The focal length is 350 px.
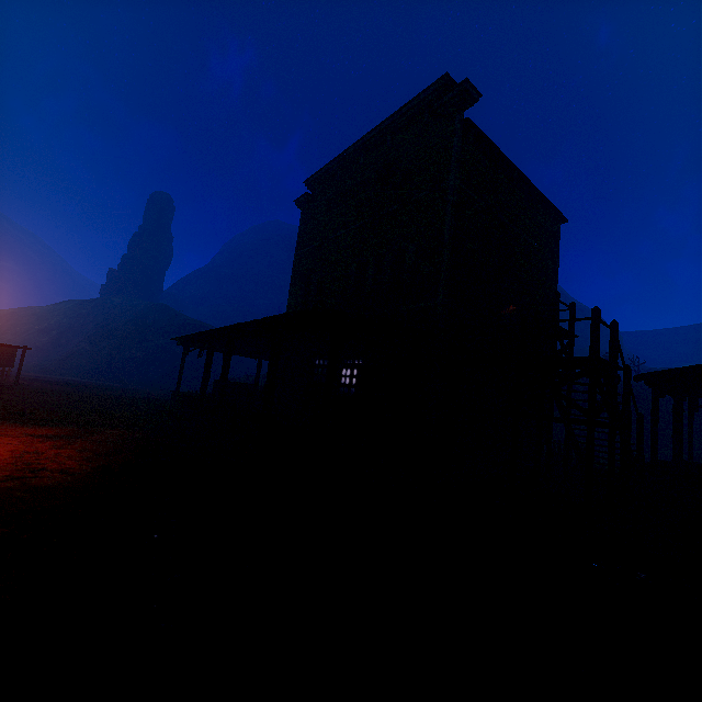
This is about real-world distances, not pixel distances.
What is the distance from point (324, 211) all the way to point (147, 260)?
7610 cm

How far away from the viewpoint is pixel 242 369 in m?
50.7

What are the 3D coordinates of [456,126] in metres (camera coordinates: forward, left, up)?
(11.41, -3.44, 7.29)

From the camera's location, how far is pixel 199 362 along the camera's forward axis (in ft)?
155

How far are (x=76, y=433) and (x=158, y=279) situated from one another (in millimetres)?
80829

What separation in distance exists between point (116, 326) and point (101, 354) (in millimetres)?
7141

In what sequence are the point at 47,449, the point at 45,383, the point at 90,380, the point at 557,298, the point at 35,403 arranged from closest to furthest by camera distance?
the point at 47,449 < the point at 557,298 < the point at 35,403 < the point at 45,383 < the point at 90,380

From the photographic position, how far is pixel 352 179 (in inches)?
623

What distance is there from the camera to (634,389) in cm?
3309

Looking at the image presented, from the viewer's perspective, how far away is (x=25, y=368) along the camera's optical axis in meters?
44.0

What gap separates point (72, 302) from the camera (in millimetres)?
66375

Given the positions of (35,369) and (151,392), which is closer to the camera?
(151,392)

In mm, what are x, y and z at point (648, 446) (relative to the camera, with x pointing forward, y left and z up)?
(26672, -22629, -7293)

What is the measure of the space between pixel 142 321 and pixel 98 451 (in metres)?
52.6

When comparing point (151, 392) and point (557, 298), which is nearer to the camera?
point (557, 298)

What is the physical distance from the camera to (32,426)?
944 centimetres

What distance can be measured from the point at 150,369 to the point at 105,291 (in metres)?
44.2

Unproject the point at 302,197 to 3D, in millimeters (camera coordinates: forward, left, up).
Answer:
(18812, 2616, 8201)

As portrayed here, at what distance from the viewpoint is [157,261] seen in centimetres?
7944

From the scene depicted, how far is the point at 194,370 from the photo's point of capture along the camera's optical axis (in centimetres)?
4616

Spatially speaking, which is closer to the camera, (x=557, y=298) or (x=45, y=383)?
(x=557, y=298)

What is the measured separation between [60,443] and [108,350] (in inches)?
1811

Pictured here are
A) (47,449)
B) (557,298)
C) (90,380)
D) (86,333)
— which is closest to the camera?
(47,449)
